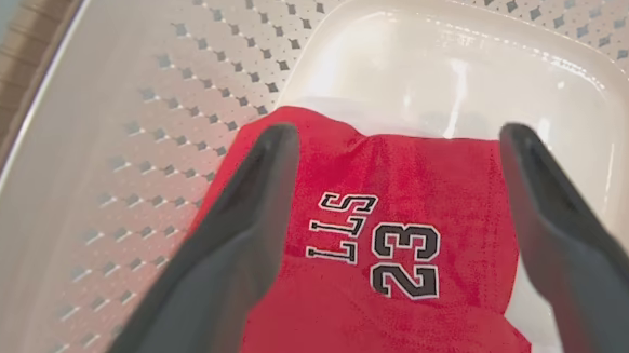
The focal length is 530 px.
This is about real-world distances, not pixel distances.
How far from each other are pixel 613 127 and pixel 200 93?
18.4 centimetres

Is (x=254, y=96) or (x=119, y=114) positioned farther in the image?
(x=254, y=96)

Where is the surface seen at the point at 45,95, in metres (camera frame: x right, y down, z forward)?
(-0.074, -0.023, 0.160)

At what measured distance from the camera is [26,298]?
0.177 metres

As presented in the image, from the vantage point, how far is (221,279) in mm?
81

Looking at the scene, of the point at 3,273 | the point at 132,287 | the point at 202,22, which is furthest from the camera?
the point at 132,287

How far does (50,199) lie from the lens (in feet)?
0.570

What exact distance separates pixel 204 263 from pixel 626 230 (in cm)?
20.6

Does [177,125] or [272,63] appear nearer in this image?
[177,125]

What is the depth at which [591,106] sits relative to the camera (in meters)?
0.234

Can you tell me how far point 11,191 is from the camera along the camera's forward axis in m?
0.163

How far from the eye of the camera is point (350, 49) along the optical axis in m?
0.266

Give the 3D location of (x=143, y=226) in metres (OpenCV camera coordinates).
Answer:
(-0.063, 0.017, 0.216)

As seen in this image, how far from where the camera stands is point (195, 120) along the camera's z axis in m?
0.217

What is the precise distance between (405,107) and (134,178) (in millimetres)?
133

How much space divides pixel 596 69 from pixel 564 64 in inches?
0.60

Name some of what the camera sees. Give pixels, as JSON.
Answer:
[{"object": "clothing", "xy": [384, 334]}]

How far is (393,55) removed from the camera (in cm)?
26.9
